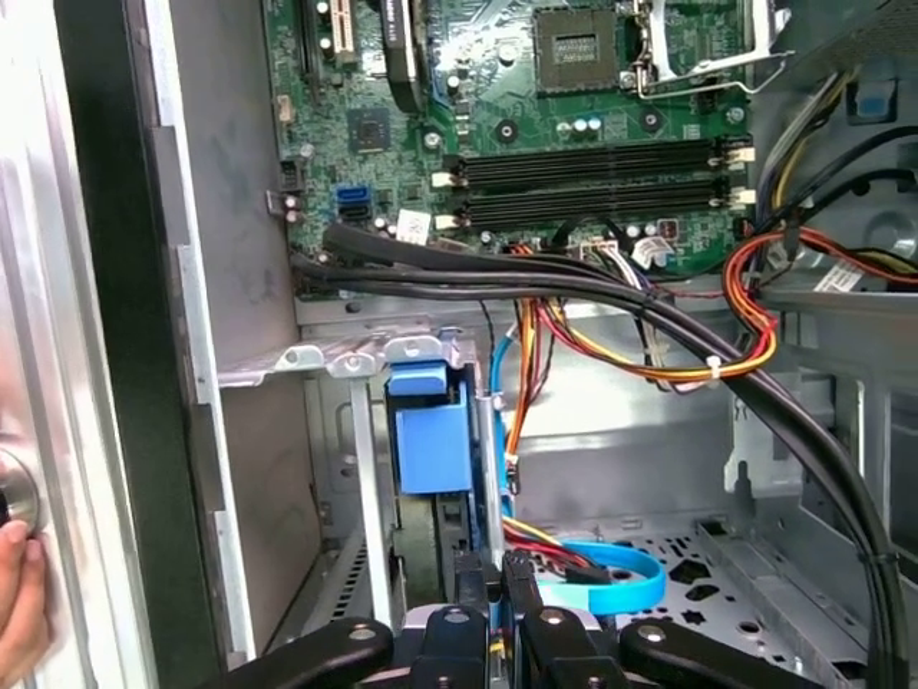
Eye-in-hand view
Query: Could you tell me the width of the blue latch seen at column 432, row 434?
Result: 0.022 m, roughly.
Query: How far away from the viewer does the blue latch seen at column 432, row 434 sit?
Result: Around 0.170 m.
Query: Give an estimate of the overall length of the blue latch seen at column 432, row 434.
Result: around 0.040 m
